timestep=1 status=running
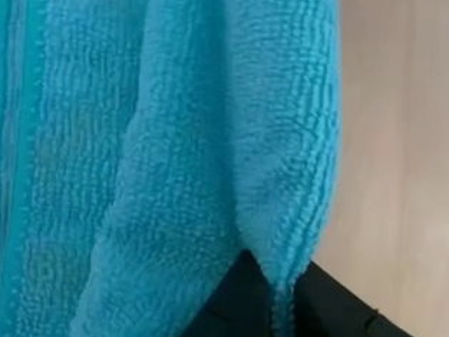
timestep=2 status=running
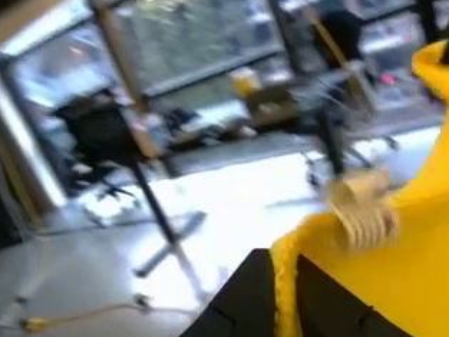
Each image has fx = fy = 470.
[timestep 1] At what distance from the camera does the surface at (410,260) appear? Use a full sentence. Along the camera's viewing axis, the surface at (410,260) is 17.1 centimetres out.
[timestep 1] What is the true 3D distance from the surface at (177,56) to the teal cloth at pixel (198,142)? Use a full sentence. The segment joining the surface at (177,56) and the teal cloth at pixel (198,142) has a length of 2.2 centimetres.
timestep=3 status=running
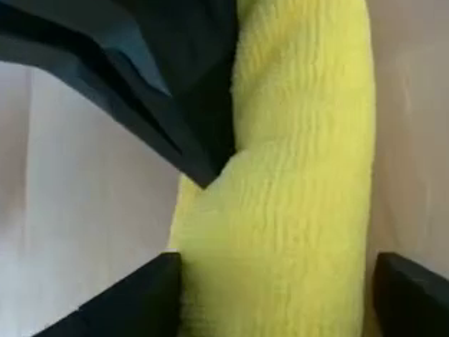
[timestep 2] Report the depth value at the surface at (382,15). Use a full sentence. The image puts the surface at (382,15) at a depth of 303.3 centimetres.
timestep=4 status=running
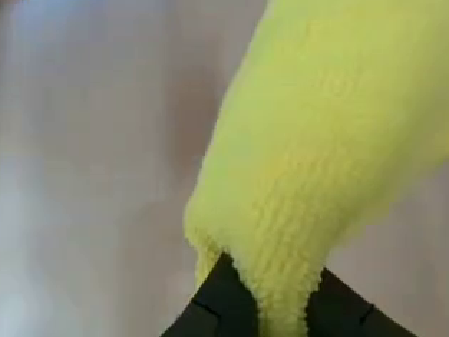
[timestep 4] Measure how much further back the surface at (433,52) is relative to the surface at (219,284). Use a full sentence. Relative to the camera, the surface at (433,52) is deeper than the surface at (219,284) by 2.7 centimetres.
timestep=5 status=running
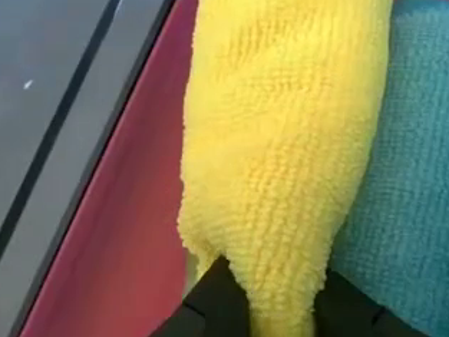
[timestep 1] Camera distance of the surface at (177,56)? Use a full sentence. The surface at (177,56) has a depth from the camera of 11.6 centimetres.
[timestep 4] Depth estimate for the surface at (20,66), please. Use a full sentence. Looking through the camera, the surface at (20,66) is about 44.0 centimetres away.
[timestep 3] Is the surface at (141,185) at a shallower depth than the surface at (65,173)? Yes.
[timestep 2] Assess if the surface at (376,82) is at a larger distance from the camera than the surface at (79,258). No.
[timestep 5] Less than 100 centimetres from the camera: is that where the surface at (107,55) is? No.
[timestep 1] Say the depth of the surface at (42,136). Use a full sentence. The depth at the surface at (42,136) is 12.2 centimetres.
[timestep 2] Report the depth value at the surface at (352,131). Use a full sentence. Relative to the camera, the surface at (352,131) sits at a depth of 291.0 centimetres.
